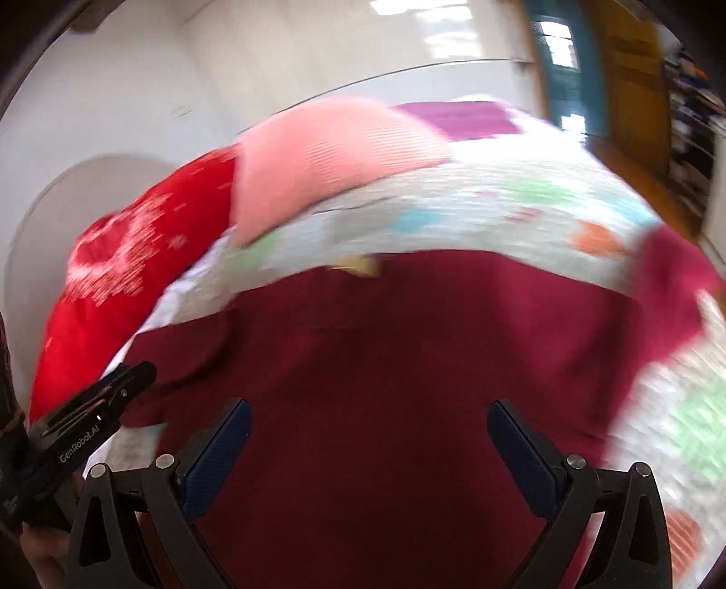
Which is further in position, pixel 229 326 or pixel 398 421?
pixel 229 326

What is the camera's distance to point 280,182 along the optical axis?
387 mm

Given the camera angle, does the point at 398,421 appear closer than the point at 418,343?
Yes

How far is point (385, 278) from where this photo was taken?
251 mm

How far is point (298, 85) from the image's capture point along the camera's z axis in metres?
1.374

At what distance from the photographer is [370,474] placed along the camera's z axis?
146 millimetres

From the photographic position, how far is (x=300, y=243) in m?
0.372

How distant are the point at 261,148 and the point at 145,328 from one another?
40.0 centimetres

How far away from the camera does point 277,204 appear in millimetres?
403

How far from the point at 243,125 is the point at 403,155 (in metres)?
2.079

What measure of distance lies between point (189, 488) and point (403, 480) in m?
0.115

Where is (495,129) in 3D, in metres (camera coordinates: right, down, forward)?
(0.275, -0.402, 0.440)

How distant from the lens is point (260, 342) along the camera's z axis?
25.3 cm

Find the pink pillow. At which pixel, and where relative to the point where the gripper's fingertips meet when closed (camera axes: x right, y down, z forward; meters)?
(326, 150), offset (-0.059, -0.301, 0.244)

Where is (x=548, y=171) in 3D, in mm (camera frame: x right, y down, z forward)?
(257, -209, 288)

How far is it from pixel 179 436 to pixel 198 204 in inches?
19.24

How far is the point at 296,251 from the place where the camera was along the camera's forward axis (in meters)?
0.362

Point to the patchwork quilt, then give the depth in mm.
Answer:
(477,209), 284 mm

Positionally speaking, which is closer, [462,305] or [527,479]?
[527,479]
